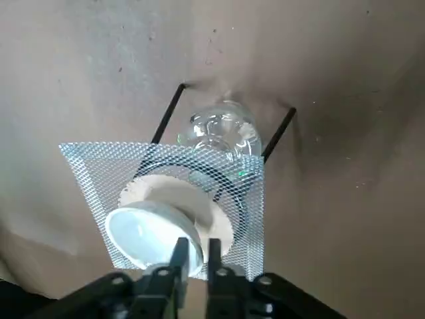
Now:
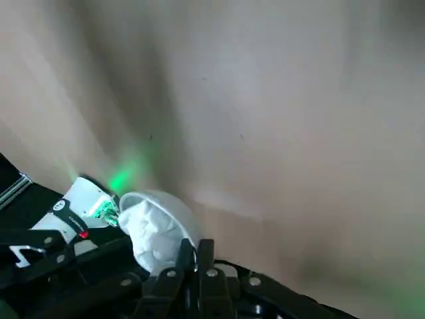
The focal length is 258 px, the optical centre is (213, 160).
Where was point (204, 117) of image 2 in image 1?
[1, 149]
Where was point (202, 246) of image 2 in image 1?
on the gripper
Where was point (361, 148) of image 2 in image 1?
hidden
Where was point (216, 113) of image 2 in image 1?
[11, 146]
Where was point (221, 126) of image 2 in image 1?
[18, 159]
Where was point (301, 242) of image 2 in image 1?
hidden
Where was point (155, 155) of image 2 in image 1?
out of view
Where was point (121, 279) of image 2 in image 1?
on the gripper
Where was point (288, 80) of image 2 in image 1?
[61, 128]
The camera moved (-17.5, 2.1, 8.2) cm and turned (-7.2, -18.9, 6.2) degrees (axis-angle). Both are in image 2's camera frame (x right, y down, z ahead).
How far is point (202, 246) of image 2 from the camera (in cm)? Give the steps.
Same point in image 1: it moves with the camera, so can't triangulate
Depth by eye: about 13.4 cm
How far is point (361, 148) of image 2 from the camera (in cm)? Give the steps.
Same point in image 1: hidden, so can't triangulate
Depth by eye: about 31.6 cm
